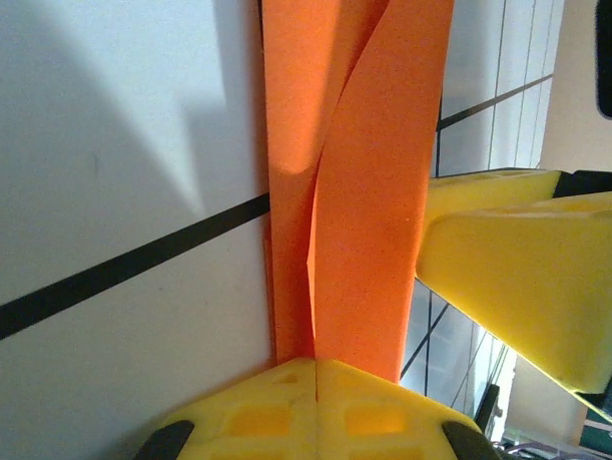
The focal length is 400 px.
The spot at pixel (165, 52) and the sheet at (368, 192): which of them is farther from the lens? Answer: the sheet at (368, 192)
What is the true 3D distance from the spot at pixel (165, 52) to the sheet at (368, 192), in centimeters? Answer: 4.9 cm
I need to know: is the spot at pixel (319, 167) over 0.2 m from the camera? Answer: no
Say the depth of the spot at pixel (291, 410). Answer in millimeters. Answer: 68 mm
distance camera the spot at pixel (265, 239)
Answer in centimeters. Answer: 8.2 cm
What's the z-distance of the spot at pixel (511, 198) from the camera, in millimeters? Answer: 122 mm
